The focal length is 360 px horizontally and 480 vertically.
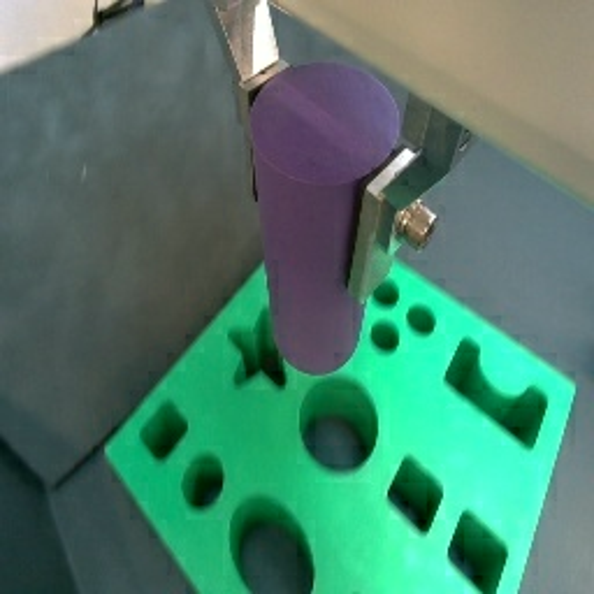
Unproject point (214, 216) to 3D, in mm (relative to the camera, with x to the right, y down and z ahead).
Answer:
(-67, -55, 324)

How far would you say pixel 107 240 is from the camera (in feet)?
0.925

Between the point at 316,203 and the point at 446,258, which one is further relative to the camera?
the point at 446,258

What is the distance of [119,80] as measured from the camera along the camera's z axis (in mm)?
283

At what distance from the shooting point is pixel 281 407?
0.807ft

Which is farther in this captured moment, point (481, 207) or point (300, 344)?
point (481, 207)

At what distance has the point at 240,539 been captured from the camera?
0.236 metres

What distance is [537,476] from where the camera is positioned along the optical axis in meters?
0.219

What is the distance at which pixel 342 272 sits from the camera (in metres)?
0.133

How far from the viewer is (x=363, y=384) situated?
0.828 ft

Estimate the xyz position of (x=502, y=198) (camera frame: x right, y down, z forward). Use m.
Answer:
(0.242, -0.087, 0.410)

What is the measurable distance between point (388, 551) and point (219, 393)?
129 millimetres

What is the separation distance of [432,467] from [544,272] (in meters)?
0.234

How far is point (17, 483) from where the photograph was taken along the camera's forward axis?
248mm

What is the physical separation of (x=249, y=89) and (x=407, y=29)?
73 mm

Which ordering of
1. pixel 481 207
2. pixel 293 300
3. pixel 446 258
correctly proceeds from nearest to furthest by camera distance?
pixel 293 300 < pixel 446 258 < pixel 481 207

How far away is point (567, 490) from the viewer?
26.4 centimetres

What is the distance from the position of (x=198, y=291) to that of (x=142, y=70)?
0.141 metres

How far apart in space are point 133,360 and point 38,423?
71mm

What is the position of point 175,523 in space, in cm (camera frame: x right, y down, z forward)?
(-6.8, 9.9, 21.3)

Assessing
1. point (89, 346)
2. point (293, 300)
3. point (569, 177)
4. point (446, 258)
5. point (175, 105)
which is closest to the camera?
point (569, 177)

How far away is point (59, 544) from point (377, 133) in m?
0.286

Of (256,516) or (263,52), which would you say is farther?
(256,516)
